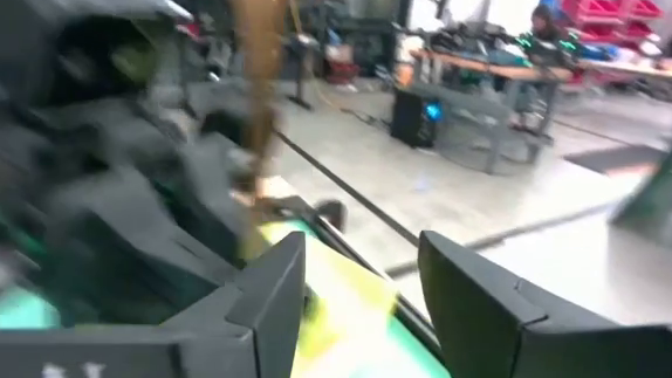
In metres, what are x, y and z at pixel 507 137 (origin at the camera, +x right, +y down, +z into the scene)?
(1.533, -0.461, 3.396)

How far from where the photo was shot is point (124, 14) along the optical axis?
0.114 meters

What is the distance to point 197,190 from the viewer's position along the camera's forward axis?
5.47 inches

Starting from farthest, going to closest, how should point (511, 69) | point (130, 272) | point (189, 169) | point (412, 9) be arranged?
1. point (412, 9)
2. point (511, 69)
3. point (189, 169)
4. point (130, 272)

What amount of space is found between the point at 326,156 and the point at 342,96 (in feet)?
7.385

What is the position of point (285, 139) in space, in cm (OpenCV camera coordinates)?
(-47.9, -46.3, 358.9)

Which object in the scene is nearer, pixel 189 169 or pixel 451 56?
pixel 189 169

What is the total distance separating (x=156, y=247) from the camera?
0.117 metres

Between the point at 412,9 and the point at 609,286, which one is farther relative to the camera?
the point at 412,9

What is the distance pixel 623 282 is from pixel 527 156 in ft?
5.754

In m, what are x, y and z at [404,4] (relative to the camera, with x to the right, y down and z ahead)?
(0.929, -2.506, 5.122)

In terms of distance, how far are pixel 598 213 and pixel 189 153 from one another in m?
3.045

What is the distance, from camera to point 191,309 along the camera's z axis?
0.202 ft

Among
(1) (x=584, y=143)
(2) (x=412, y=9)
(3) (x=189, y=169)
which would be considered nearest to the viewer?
(3) (x=189, y=169)

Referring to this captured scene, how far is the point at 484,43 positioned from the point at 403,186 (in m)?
1.782

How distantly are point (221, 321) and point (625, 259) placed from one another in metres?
2.637

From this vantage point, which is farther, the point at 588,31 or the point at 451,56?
the point at 588,31

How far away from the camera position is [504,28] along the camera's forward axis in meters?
3.637

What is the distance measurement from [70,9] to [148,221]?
0.065 metres

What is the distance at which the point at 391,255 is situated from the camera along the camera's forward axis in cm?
201.8

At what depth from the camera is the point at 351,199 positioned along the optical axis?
8.426 ft

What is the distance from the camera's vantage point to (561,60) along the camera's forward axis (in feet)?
9.928

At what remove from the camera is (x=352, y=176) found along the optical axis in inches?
114.08
